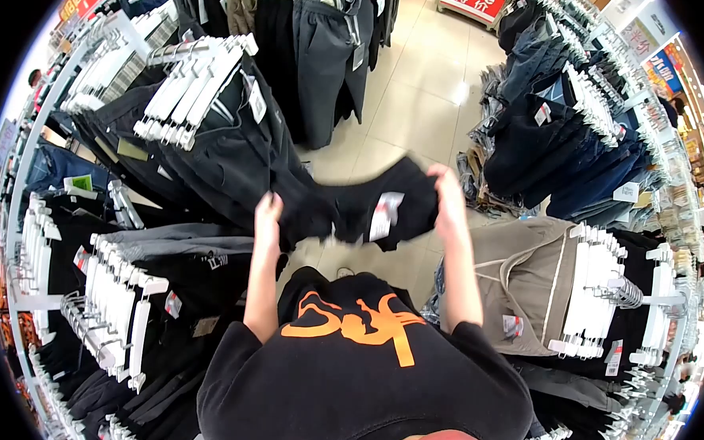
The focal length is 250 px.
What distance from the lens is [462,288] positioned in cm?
37.4

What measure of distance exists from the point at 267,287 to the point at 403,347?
229 mm

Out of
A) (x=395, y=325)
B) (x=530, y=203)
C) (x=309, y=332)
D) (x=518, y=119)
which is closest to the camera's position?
(x=309, y=332)

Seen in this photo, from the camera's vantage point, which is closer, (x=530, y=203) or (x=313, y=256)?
(x=530, y=203)

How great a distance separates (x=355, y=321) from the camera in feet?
1.038

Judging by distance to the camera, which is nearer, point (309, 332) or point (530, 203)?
point (309, 332)

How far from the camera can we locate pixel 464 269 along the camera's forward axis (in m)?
0.369

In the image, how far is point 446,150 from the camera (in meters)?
1.570

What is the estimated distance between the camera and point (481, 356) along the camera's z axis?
265mm

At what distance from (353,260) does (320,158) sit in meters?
0.705

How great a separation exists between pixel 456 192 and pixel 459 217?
0.141 ft

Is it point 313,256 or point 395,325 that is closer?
point 395,325

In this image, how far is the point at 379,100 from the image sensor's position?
1626mm

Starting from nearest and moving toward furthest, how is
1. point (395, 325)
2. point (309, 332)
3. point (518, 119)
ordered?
point (309, 332) < point (395, 325) < point (518, 119)

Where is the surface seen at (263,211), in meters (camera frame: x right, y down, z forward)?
(-0.141, -0.015, 0.373)

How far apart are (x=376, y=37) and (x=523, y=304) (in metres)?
1.654

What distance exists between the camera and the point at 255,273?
35.5cm

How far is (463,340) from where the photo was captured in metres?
0.304

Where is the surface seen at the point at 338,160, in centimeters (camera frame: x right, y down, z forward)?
(-9.2, -39.6, 158.3)

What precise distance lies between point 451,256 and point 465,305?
0.307 feet

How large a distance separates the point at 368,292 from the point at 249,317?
9.25 inches

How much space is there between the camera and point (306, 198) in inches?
13.99

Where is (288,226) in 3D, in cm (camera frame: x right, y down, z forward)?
(-10.3, 1.0, 38.5)
